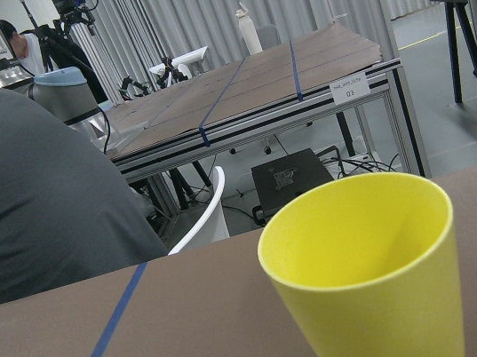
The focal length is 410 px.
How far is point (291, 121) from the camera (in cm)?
94.9
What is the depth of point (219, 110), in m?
1.082
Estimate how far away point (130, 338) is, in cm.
29.6
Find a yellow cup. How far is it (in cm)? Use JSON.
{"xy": [358, 256], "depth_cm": 20.4}
